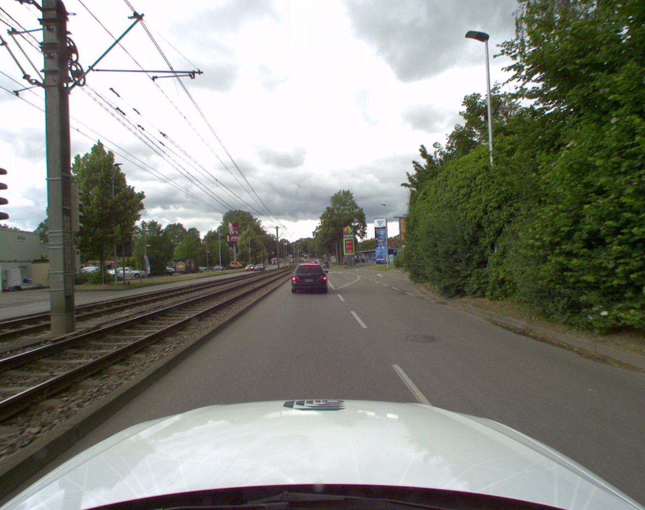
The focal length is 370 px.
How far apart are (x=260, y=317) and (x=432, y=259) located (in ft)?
22.9

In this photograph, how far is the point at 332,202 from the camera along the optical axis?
252ft

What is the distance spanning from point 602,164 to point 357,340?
489 centimetres

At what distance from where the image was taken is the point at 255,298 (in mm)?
14185

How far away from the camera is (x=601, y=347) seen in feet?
19.4

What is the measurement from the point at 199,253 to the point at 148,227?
17948mm

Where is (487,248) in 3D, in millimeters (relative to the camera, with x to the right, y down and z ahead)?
(5084, -194, 11676)

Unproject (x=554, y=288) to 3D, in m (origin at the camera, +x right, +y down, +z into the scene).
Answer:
(4.33, 0.63, 7.09)

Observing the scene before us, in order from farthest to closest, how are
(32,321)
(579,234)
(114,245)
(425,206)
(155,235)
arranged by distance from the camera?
1. (155,235)
2. (114,245)
3. (425,206)
4. (32,321)
5. (579,234)

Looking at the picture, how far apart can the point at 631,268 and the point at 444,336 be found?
3108 millimetres

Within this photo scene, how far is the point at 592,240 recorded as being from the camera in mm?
6802

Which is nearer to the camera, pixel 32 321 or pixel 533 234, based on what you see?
pixel 533 234

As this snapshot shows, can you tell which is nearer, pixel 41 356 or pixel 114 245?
pixel 41 356

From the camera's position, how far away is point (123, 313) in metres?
10.9

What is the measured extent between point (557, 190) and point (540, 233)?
0.87 m

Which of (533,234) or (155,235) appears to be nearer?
(533,234)

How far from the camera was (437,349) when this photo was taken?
6338mm

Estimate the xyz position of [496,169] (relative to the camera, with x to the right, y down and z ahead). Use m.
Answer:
(4.30, -2.09, 9.39)

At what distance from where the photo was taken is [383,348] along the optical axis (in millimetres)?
6390

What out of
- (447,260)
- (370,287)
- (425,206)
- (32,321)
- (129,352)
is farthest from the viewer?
(370,287)

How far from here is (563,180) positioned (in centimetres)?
695

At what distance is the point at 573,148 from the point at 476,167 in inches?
173

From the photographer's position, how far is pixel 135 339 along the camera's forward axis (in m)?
7.41
